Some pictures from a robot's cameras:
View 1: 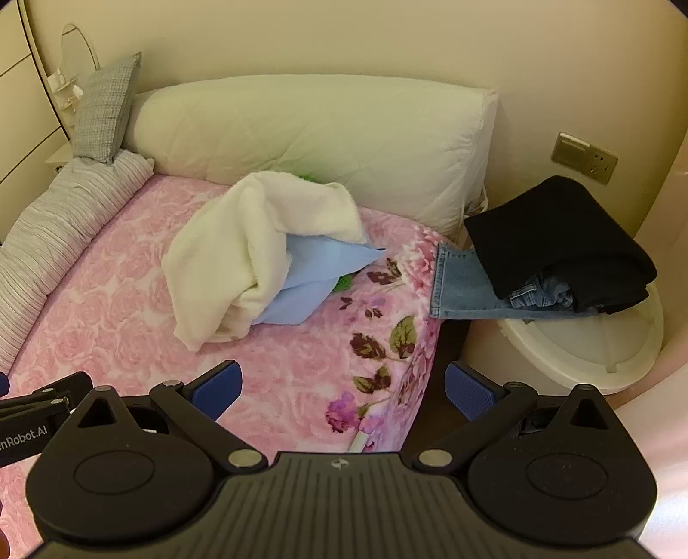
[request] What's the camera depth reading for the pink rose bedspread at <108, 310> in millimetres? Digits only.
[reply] 607
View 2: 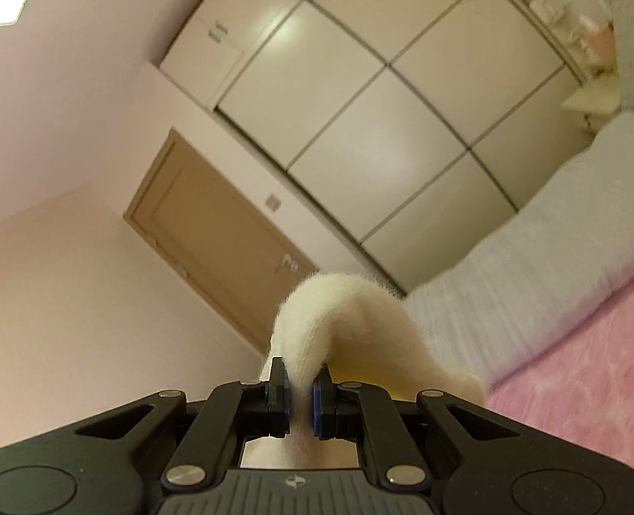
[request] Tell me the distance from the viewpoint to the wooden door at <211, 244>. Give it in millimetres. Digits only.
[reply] 2503
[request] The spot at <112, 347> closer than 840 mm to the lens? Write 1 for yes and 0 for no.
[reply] 0
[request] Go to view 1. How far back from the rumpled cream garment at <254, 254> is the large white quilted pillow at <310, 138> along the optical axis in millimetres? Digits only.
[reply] 223
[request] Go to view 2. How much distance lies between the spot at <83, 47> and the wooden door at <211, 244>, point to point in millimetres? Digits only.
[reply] 1560
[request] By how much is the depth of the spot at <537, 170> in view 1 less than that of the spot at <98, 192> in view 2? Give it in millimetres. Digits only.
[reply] 1943
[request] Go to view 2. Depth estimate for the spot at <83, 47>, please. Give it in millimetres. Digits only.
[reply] 1419
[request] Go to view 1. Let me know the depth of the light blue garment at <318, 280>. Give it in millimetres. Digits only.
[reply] 479
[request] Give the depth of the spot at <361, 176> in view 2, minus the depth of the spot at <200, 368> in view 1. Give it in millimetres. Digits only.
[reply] 1533
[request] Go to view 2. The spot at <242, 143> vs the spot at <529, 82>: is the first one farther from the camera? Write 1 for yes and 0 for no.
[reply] 1
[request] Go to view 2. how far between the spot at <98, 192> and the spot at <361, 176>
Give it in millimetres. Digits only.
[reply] 2036
